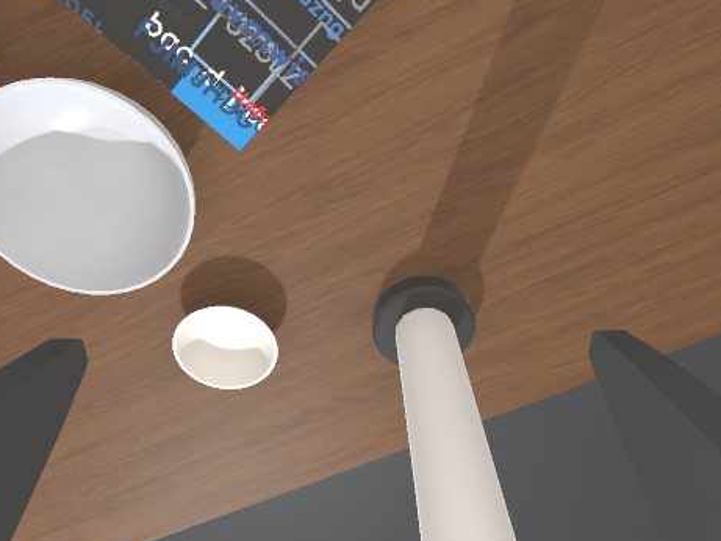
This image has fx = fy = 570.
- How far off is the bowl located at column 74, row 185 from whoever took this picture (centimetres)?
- 43.1 centimetres, roughly.
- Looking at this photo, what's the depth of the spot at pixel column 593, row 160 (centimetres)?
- It's 43.8 centimetres away.
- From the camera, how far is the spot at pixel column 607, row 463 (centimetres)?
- Somewhere near 166.4 centimetres.
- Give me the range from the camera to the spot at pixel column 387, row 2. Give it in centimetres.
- Its depth is about 37.7 centimetres.
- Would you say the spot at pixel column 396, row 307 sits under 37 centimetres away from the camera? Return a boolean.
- False
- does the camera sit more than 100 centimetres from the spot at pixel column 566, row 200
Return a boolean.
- False
